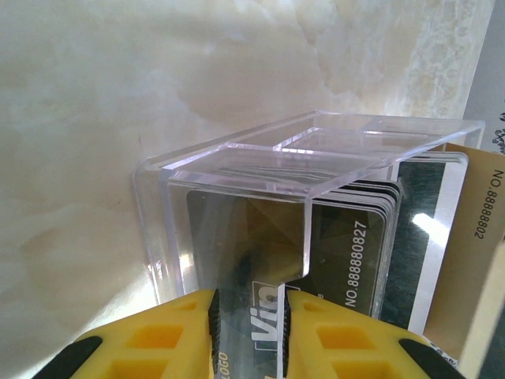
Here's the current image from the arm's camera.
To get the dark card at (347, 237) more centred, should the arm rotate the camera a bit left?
no

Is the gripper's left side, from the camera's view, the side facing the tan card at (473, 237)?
no

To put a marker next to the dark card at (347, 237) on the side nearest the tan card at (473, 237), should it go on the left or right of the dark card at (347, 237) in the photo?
right

